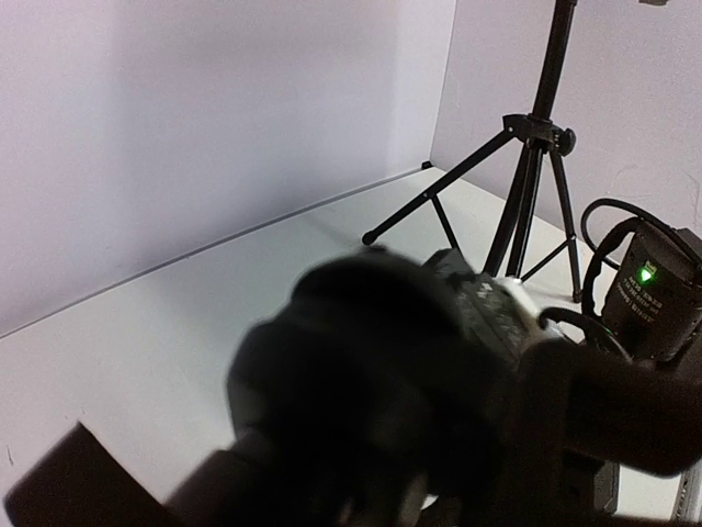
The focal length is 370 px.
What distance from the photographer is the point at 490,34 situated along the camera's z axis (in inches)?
26.95

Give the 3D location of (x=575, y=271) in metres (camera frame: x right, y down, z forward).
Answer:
(0.333, 0.021, 0.460)

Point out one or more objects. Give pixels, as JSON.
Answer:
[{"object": "holder", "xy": [362, 373]}]

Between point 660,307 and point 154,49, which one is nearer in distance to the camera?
point 660,307

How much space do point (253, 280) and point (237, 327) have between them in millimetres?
89

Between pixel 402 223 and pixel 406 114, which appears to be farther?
pixel 406 114

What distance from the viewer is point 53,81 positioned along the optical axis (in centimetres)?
30.2

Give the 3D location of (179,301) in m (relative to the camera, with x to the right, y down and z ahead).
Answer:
(-0.210, 0.058, 0.456)

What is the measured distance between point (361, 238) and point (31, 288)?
1.669 feet

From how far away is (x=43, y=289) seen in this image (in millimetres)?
399

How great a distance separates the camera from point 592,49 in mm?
540

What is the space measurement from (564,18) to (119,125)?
1.654 feet

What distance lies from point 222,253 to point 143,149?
195 mm

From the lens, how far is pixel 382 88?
68.9cm

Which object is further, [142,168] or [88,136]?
[142,168]

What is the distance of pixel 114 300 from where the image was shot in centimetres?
44.0

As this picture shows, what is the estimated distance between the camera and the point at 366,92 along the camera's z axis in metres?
0.664

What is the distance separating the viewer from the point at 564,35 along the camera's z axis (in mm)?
261
